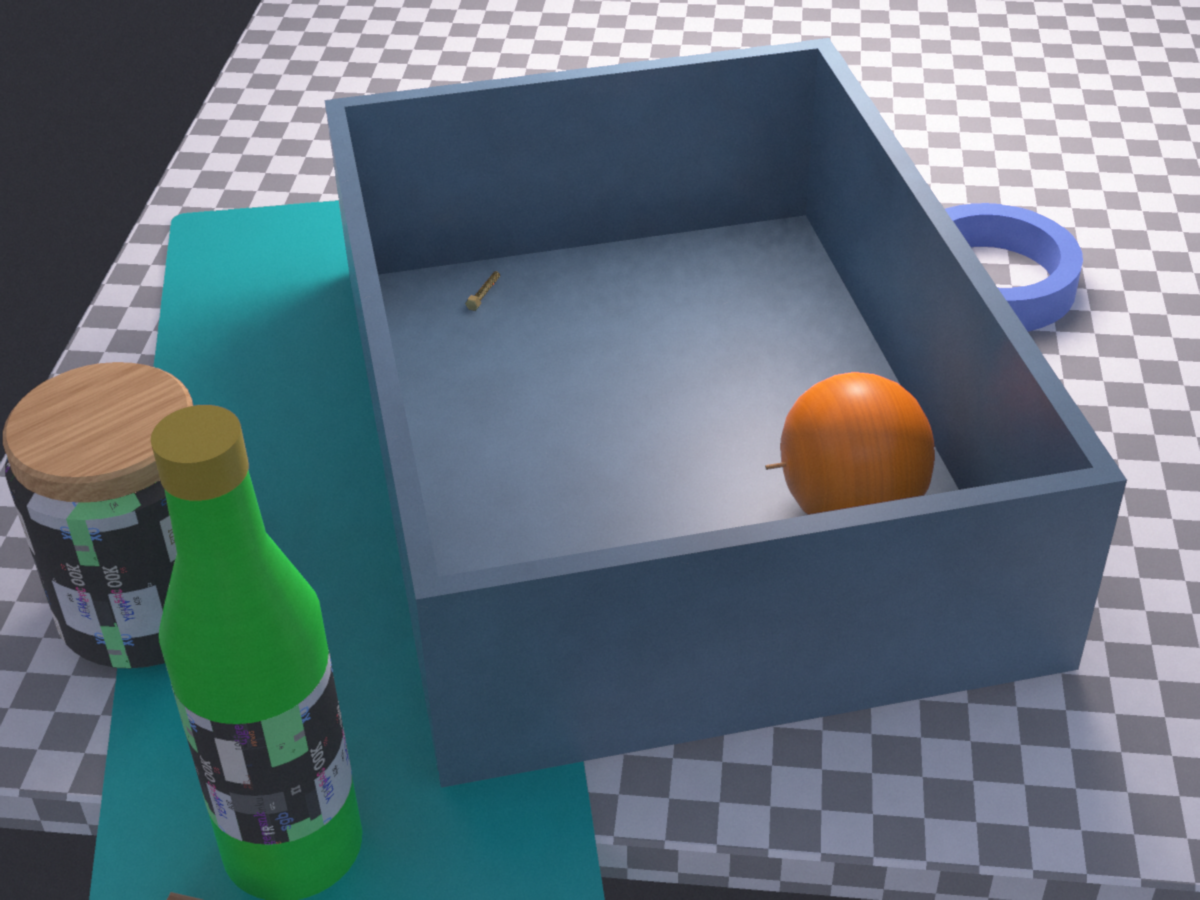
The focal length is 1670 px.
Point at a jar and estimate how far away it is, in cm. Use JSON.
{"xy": [97, 505], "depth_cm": 72.1}
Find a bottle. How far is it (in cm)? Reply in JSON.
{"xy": [251, 672], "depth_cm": 60.3}
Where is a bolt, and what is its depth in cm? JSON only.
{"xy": [477, 298], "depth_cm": 99.1}
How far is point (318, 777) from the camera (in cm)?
65.6
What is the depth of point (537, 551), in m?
0.84
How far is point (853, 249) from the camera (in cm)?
97.9
